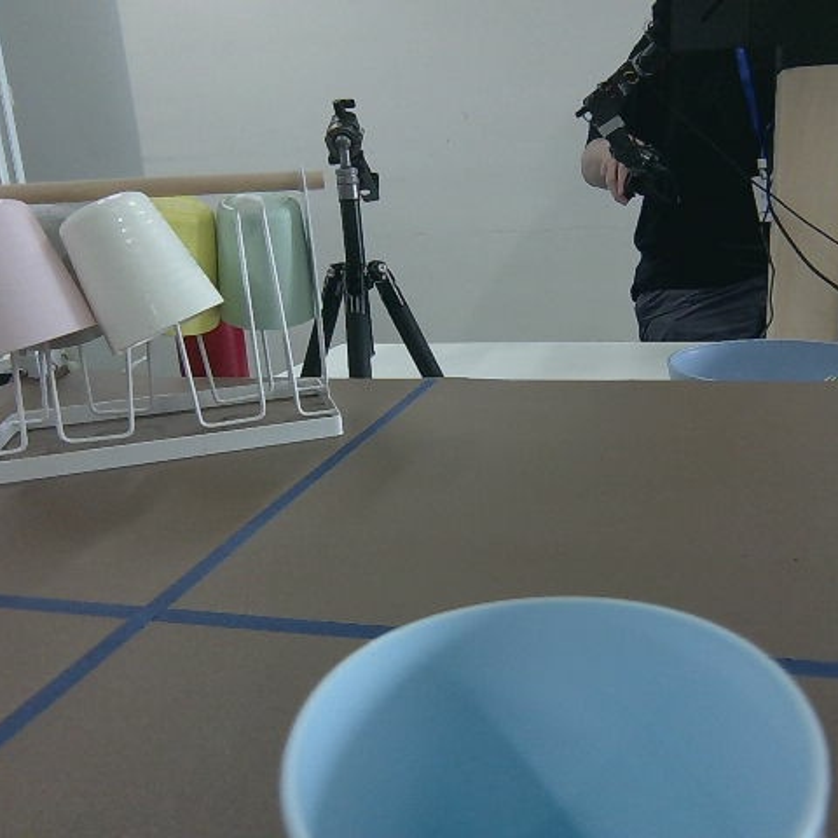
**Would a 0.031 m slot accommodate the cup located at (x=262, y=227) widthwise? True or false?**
false

